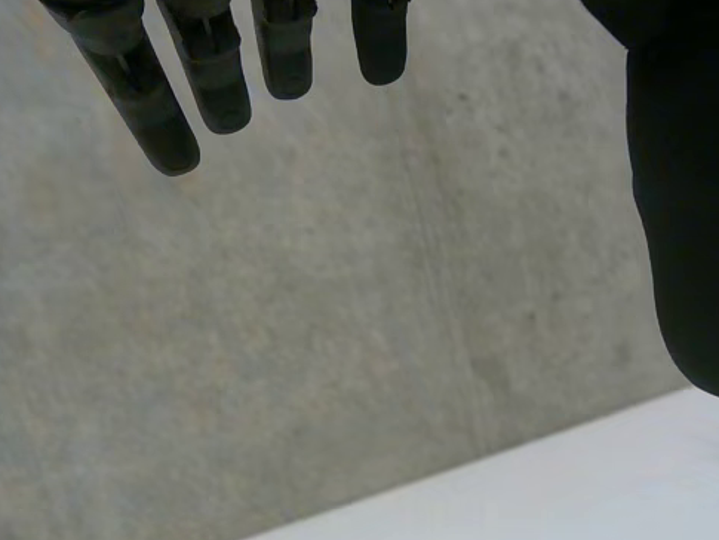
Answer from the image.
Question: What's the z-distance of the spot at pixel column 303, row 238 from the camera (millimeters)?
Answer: Its depth is about 656 millimeters.

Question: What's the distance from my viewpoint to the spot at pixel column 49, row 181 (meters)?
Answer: I'd say 0.618 meters.

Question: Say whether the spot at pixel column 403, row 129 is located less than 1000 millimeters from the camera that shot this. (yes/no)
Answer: Yes

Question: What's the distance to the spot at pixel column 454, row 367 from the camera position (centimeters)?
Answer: Looks like 68.4 centimeters.

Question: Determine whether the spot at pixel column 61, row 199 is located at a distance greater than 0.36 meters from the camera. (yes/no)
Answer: Yes

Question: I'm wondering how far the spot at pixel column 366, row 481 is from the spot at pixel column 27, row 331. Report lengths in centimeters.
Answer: Around 39.8 centimeters, point to point.

